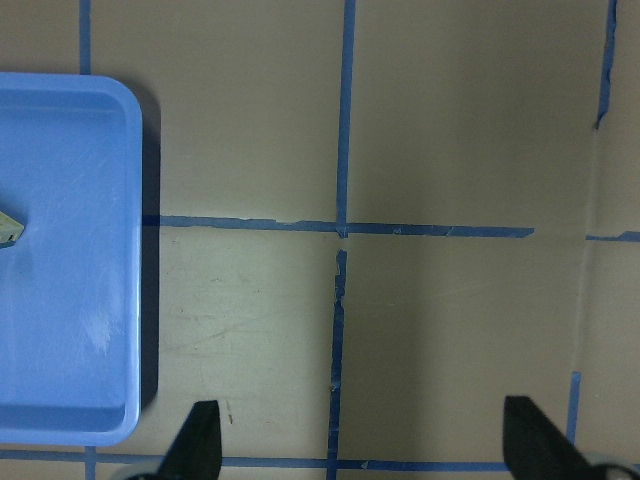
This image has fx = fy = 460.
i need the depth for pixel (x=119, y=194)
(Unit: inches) Roughly 17.1 in
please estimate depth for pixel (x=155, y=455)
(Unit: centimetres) Roughly 46.1 cm
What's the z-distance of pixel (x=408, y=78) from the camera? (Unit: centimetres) Roughly 42.9 cm
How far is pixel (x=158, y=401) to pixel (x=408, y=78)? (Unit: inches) Roughly 15.4 in
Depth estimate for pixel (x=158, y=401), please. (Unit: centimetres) Roughly 45.5 cm
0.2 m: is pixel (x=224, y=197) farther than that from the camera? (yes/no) Yes
